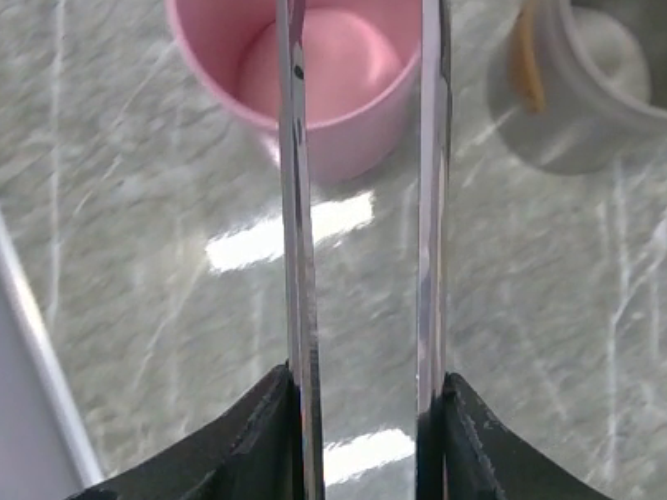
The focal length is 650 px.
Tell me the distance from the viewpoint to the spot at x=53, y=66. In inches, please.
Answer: Around 16.6 inches.
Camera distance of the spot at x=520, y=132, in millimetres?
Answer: Approximately 396 millimetres.
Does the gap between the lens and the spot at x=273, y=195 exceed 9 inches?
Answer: Yes.
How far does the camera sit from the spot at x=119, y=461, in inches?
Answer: Depth: 16.3 inches.
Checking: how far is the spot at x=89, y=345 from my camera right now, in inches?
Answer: I'd estimate 16.4 inches.
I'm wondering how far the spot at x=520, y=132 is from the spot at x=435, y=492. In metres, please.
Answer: approx 0.315 metres
